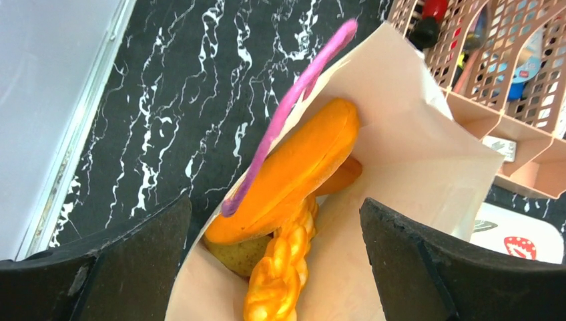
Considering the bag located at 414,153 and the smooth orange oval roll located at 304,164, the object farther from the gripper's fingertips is the bag.
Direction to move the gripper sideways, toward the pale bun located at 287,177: right.
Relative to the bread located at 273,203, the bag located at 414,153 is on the right in the image.
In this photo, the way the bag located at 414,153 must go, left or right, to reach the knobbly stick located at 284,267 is left.
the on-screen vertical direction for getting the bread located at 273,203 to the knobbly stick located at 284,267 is down
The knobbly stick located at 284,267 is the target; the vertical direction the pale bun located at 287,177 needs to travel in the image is down.
